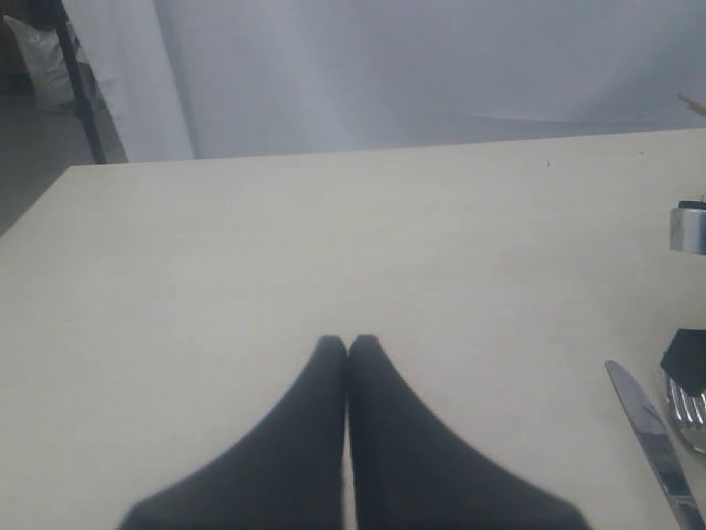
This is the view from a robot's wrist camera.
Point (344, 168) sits 24.9in from the camera.
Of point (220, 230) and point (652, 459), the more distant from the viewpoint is point (220, 230).
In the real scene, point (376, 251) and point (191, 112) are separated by 16.3in, point to point.
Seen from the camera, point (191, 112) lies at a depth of 29.9in.
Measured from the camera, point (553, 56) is 33.7in away.
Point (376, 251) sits 19.2in from the camera.
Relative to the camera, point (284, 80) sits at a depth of 30.3in.
